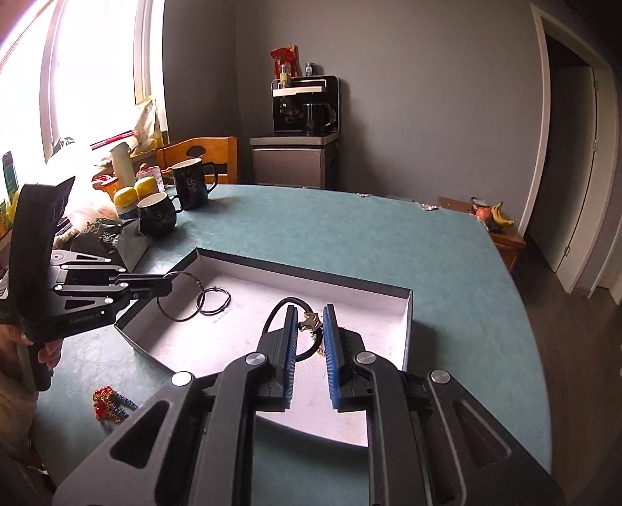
Depth-wise, of the surface at 143,278 and the surface at 363,320, the nearer is the surface at 143,278.
Comparing the surface at 313,96 and the surface at 280,219, the smaller distance from the camera belongs to the surface at 280,219.
Measured from the camera, the closer of the surface at 264,62 and the surface at 139,404 is the surface at 139,404.
Straight-line distance, the surface at 280,219 to the surface at 139,404: 40.3 centimetres.
The image puts the surface at 331,188 at a depth of 129.8 centimetres.
distance from the surface at 313,96 to the surface at 363,320 is roughly 131.0 centimetres
